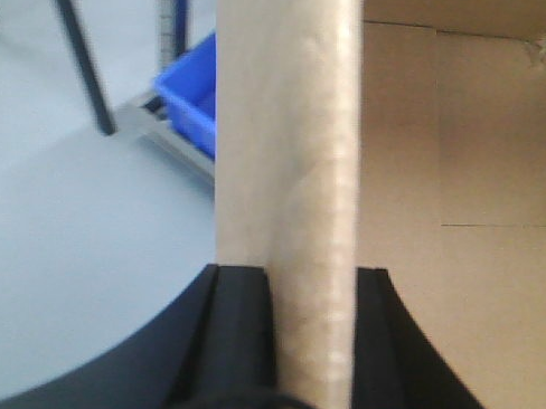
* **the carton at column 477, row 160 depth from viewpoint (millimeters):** 354
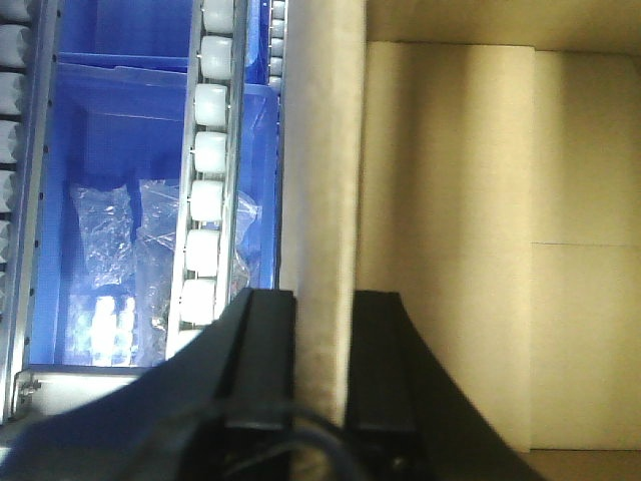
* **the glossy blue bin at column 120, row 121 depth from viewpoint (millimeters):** 877
